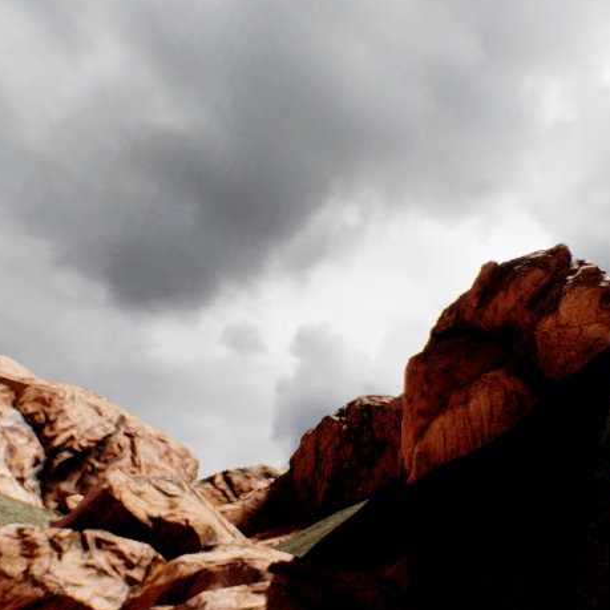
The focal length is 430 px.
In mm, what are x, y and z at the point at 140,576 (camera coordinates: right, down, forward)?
(-5258, 8768, 13539)

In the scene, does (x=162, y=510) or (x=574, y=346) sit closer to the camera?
(x=574, y=346)

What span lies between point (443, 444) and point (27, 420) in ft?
169

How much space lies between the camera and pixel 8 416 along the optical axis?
50.0 meters

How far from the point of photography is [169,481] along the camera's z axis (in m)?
21.2

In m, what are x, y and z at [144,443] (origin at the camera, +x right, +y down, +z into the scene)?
(-23.20, 20.38, 62.53)

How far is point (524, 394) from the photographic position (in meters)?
15.7

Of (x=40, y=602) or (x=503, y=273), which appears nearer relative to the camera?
(x=40, y=602)

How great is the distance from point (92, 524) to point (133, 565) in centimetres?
285

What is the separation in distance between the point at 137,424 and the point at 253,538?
131 ft

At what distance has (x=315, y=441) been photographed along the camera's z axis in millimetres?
40610

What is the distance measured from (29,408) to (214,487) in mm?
26963

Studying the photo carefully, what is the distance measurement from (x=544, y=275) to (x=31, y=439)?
5556 cm

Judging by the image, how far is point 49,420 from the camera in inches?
2071

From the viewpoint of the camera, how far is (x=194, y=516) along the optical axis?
17.7 meters

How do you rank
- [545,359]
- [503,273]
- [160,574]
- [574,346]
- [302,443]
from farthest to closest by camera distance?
[302,443] → [503,273] → [545,359] → [574,346] → [160,574]

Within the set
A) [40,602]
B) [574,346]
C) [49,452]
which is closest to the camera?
[40,602]

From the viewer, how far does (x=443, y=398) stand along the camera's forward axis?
18858 mm

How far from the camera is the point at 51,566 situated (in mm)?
12888

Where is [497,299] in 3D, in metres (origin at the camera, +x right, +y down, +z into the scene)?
(8.81, -0.19, 18.81)

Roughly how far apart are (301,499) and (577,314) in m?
30.3

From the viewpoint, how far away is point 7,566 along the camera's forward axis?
12614 mm

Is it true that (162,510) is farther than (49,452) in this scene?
No
